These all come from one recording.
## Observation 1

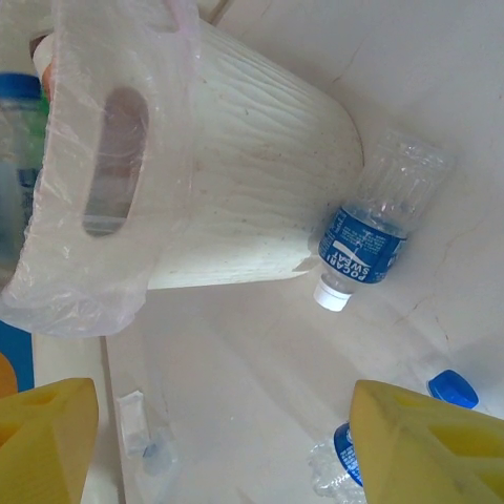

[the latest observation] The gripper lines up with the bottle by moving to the right.
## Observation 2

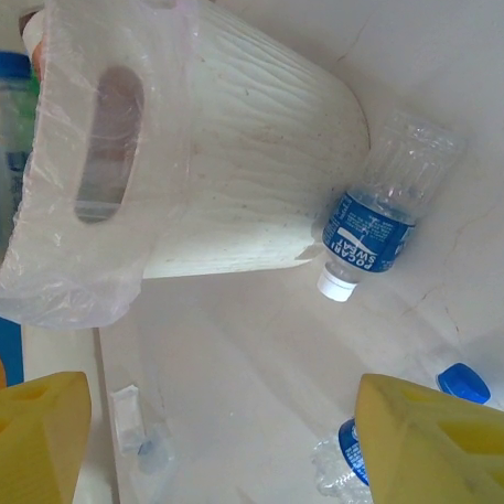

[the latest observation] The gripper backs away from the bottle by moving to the left.
